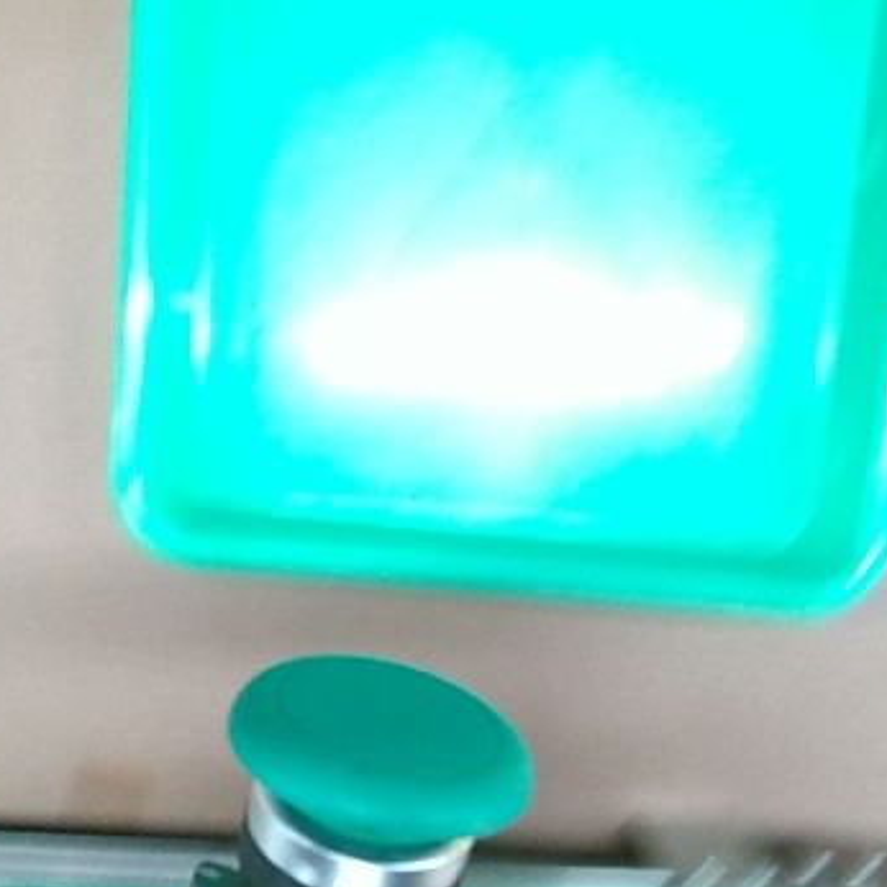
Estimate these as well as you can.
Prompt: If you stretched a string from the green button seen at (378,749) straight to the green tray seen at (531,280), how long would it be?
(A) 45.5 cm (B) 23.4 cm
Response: (B)

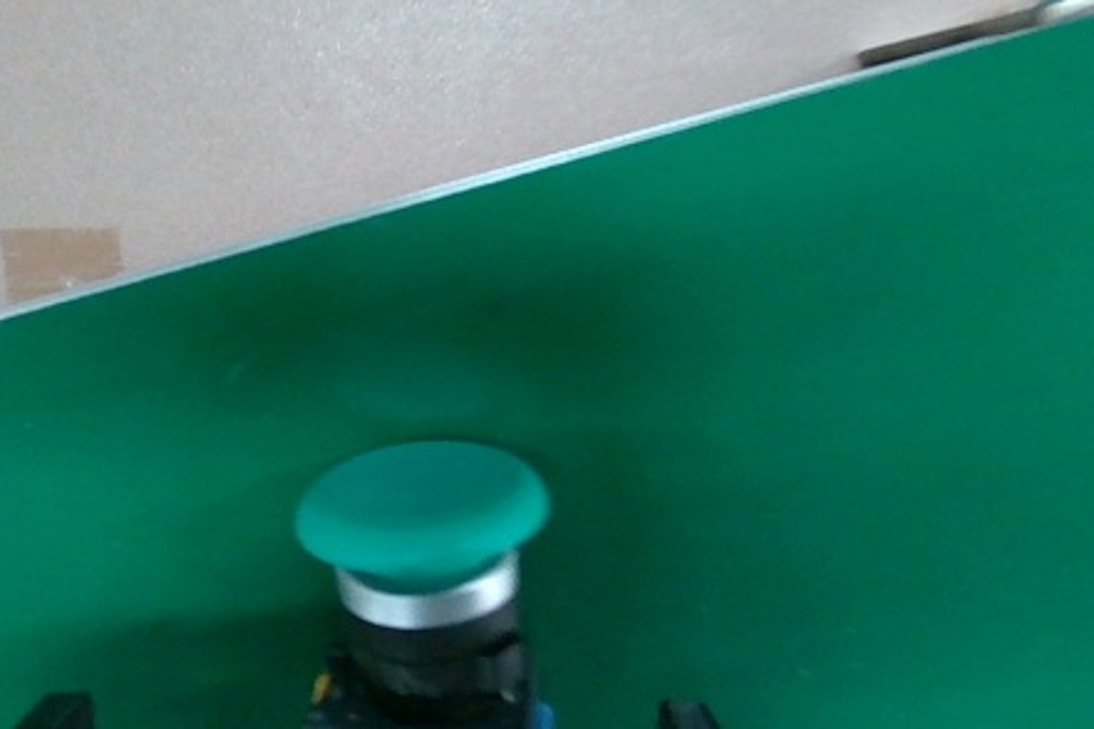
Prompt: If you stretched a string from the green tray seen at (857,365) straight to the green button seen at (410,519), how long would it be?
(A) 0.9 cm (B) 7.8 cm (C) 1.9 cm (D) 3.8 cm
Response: (B)

